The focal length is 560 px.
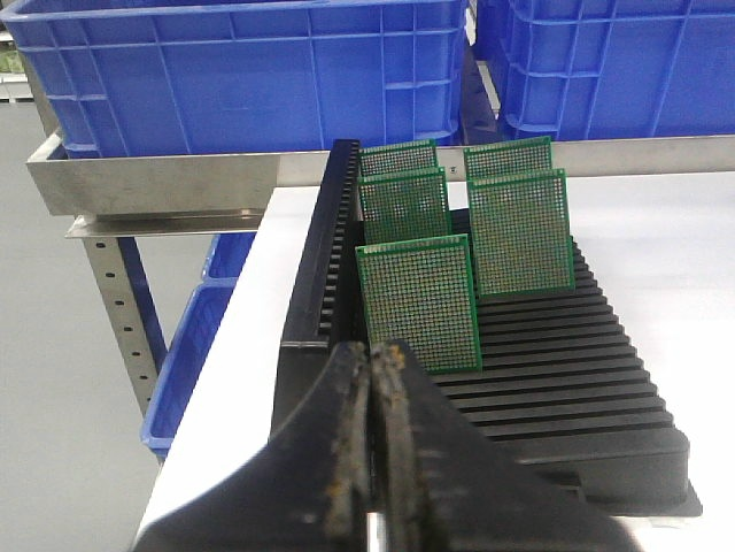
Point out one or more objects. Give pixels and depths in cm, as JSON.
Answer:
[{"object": "black slotted rack", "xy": [574, 381], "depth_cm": 29.0}]

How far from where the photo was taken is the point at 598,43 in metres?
0.510

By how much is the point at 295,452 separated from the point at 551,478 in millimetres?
220

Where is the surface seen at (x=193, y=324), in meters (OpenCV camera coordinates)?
(-0.299, 0.127, 0.967)

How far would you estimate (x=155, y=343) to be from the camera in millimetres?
891

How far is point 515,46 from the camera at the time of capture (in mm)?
541

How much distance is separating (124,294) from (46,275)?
46.95 inches

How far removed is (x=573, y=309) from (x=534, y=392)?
7.2 centimetres

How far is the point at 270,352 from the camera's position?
0.369 metres

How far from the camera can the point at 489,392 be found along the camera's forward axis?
29.2 centimetres

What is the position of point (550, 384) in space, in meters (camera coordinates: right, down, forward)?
(0.093, 0.069, 0.290)

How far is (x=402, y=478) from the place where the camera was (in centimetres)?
7.8

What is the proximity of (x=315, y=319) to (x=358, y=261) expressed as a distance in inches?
2.68

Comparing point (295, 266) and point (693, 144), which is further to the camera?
point (693, 144)

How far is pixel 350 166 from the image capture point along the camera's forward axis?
0.395 metres

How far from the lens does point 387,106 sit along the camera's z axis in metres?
0.551

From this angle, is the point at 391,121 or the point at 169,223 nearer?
the point at 391,121

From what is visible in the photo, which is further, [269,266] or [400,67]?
[400,67]
